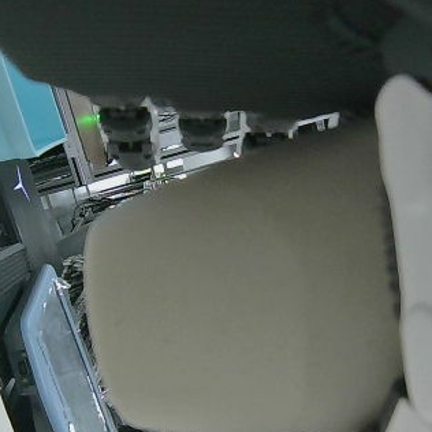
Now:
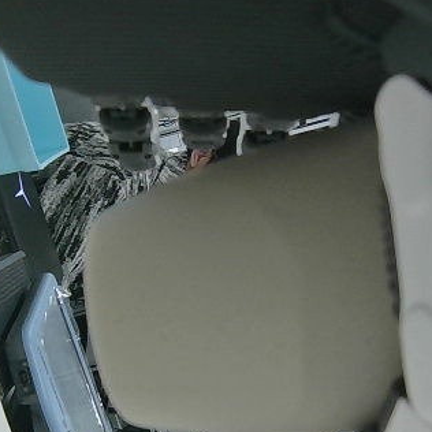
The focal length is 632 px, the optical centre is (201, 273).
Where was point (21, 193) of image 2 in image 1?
[19, 186]
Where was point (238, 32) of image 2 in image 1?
on the gripper
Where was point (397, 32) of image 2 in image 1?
on the gripper
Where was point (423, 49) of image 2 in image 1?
on the gripper
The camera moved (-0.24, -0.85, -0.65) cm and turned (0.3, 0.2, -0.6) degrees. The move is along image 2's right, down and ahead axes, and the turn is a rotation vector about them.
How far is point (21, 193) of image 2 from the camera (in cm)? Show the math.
In image 1: (19, 186)
Lens distortion: small
Corrected for the turn = (19, 186) rotated by (-0.3, -0.2, 0.6) degrees = (18, 187)
Parallax in y = 187 − 193 = -6 px, too small to triangulate
Depth ≈ 100.7 cm
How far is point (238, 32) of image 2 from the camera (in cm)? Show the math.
In image 1: it moves with the camera, so can't triangulate
Depth ≈ 7.8 cm
